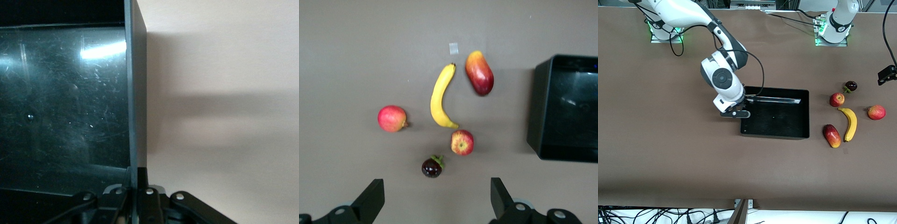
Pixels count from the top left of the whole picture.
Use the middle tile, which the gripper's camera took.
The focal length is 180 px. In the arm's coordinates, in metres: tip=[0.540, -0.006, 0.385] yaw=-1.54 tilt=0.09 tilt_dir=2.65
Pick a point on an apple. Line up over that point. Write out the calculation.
Apple: at (462, 142)
Where the gripper would land: (452, 112)
Error right in the picture ≈ 0.029 m
Error up in the picture ≈ -0.076 m
Picture right, in the arm's axes = (cos(yaw), sin(yaw)) = (cos(-1.54), sin(-1.54)) = (0.031, -1.000)
Picture up, in the arm's axes = (-sin(yaw), cos(yaw)) = (1.000, 0.031)
Move = error right × picture right + error up × picture up = 0.029 × (0.031, -1.000) + (-0.076) × (1.000, 0.031) = (-0.075, -0.031) m
New position = tip + move = (0.540, -0.006) + (-0.075, -0.031) = (0.465, -0.037) m
Length of the move = √((-0.075)² + (-0.031)²) = 0.081 m
Already lined up (within 0.02 m)? 0.081 ≥ 0.02, so no
